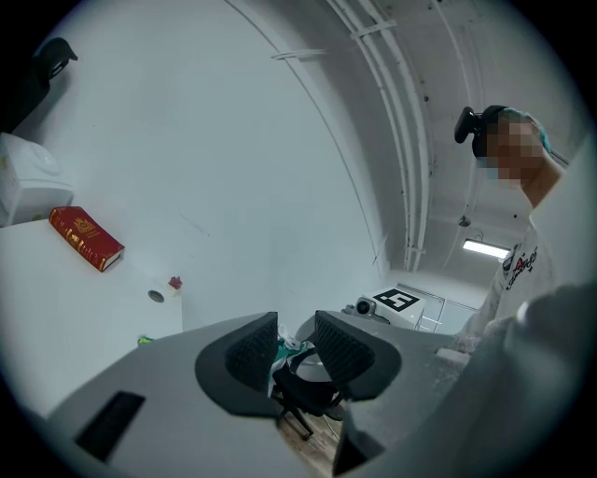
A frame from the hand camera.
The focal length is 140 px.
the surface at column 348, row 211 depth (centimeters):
131
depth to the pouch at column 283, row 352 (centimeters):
10
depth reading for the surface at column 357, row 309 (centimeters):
18
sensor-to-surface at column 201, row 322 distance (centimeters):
59
